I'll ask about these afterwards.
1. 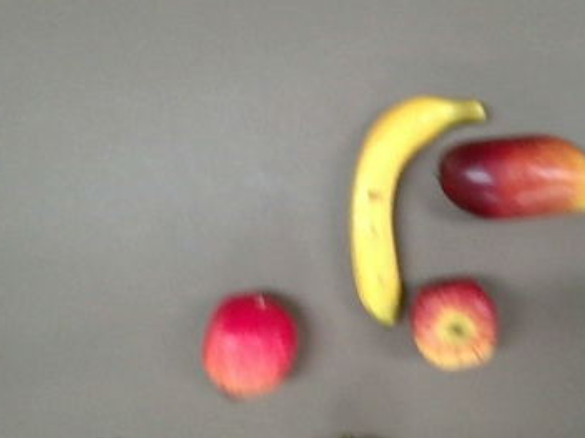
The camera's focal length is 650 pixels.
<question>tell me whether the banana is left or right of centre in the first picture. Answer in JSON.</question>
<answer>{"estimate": "right"}</answer>
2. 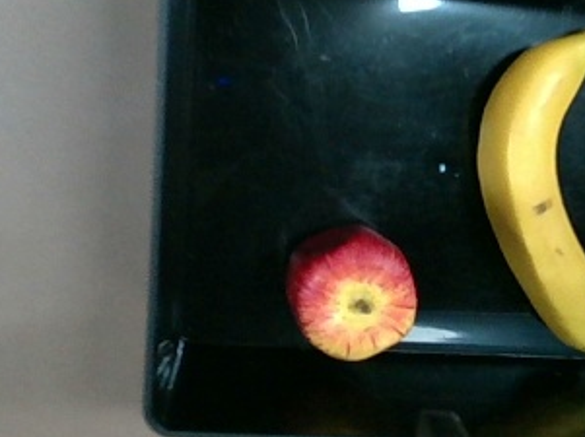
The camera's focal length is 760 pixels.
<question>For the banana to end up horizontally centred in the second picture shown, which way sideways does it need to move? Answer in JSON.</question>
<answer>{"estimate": "left"}</answer>
